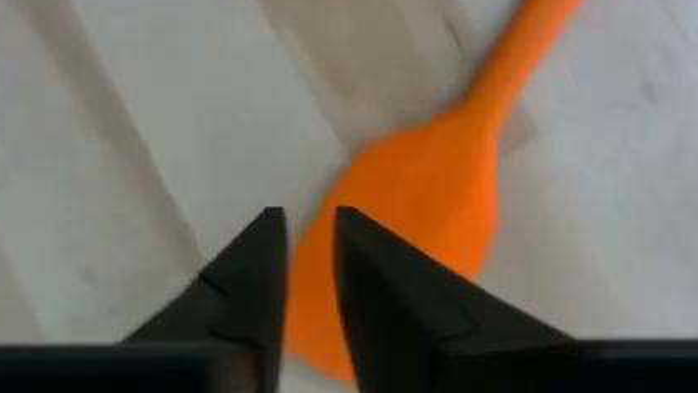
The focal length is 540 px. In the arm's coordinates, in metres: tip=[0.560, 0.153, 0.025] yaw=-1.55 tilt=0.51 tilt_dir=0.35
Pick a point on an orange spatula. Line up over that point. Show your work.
Orange spatula: pixel (438, 195)
Where the gripper would land: (329, 231)
Gap right in the picture: about 0.025 m
Gap up in the picture: about 0.008 m
Picture right, in the arm's axes = (cos(yaw), sin(yaw)) = (cos(-1.55), sin(-1.55)) = (0.021, -1.000)
Picture up, in the arm's axes = (-sin(yaw), cos(yaw)) = (1.000, 0.021)
Move = gap right * picture right + gap up * picture up = 0.025 * (0.021, -1.000) + 0.008 * (1.000, 0.021) = (0.009, -0.025) m
New position = tip + move = (0.560, 0.153) + (0.009, -0.025) = (0.569, 0.128) m
Distance to move = sqrt(0.009^2 + (-0.025)^2) = 0.027 m
Lined up before moving (within 0.02 m)? 0.027 >= 0.02, so no
